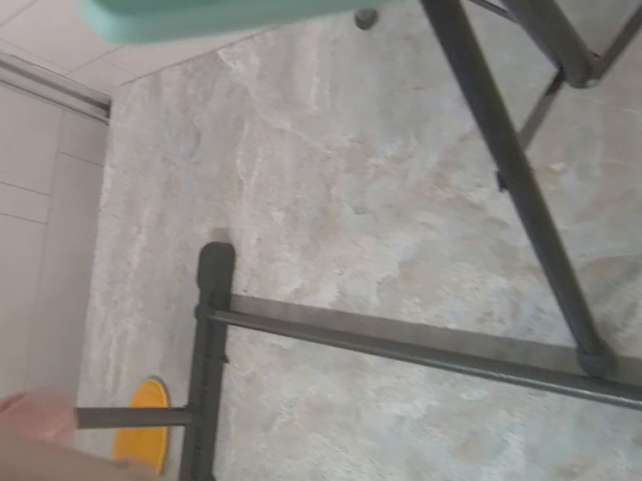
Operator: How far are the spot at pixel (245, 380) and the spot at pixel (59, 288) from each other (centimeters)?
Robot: 32.0 centimeters
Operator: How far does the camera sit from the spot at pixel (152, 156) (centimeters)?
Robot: 69.1 centimeters
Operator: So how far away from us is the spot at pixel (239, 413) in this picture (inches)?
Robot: 22.4 inches
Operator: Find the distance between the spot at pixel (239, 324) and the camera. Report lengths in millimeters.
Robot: 562 millimeters
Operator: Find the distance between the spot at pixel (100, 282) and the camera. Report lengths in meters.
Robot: 0.713 meters
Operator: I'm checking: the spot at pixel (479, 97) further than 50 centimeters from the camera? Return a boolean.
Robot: false
